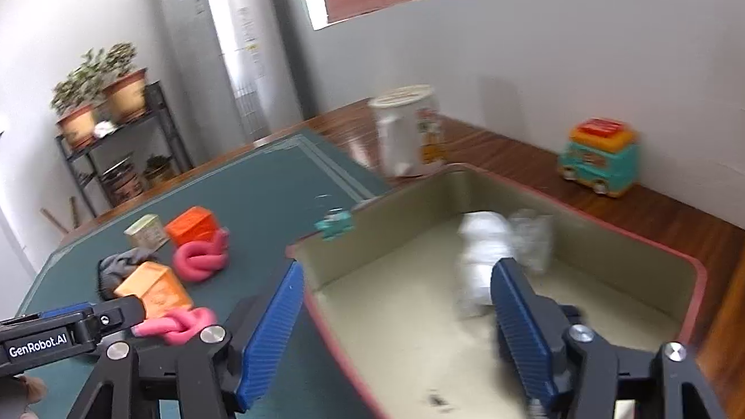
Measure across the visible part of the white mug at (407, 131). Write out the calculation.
Physical size: about 8.2 cm
Edge pixels: (378, 137), (440, 125)
Size in pixels = sqrt((440 - 378)^2 + (137 - 125)^2) = 63 px
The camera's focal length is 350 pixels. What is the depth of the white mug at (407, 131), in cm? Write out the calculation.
Depth = focal length * physical size / size in pixels = 350 * 8.2 / 63 = 45.6 cm
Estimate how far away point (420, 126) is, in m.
0.432
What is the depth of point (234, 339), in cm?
7.3
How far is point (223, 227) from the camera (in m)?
0.452
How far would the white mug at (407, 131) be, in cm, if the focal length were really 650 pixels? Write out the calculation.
Depth = focal length * physical size / size in pixels = 650 * 8.2 / 63 = 84.6 cm
